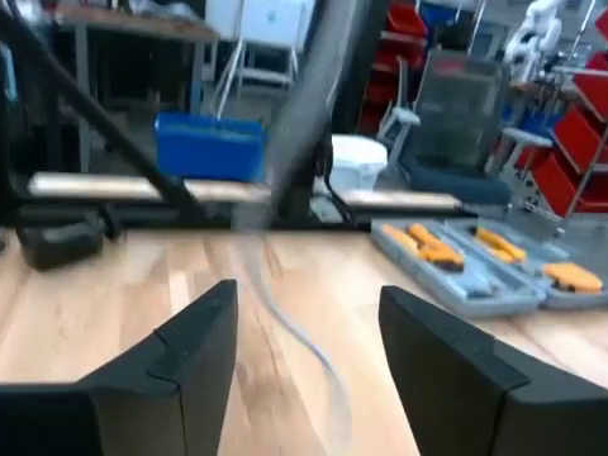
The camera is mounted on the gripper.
### between the spot at 319,234 and the spot at 604,137 which is further from camera
(1) the spot at 604,137
(2) the spot at 319,234
(1) the spot at 604,137

### between the spot at 266,70 and the spot at 52,376 which is further from camera
(1) the spot at 52,376
(2) the spot at 266,70
(2) the spot at 266,70

### between the spot at 399,267 and the spot at 540,152 which is further from camera
(1) the spot at 399,267
(2) the spot at 540,152
(2) the spot at 540,152

